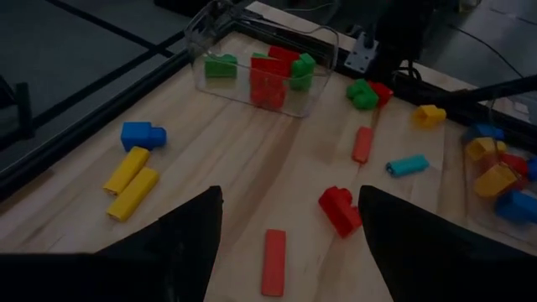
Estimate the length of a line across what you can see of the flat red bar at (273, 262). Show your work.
Actual size ≈ 2.7 cm
Endpoints: (262, 262), (285, 263)
Size in the image = √((285 − 262)² + (263 − 262)²) = 23 px
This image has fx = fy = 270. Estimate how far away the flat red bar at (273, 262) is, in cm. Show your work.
Depth = focal length × actual size ÷ size in the image = 270 × 2.7 ÷ 23 = 31.7 cm
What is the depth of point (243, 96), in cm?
49.3
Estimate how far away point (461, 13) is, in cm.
328.3
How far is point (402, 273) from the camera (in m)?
0.08
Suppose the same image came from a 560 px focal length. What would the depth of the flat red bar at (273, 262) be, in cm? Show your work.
Depth = focal length × actual size ÷ size in the image = 560 × 2.7 ÷ 23 = 65.7 cm
